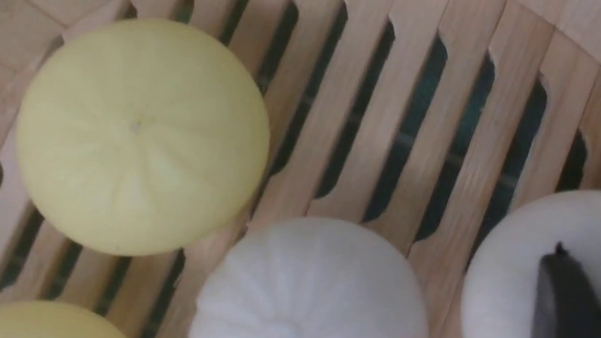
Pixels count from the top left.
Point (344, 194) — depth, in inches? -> Somewhere near 6.7 inches.
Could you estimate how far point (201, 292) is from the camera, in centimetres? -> Point (201, 292) sits about 14.7 centimetres away.
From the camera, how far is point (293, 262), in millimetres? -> The depth is 140 millimetres.
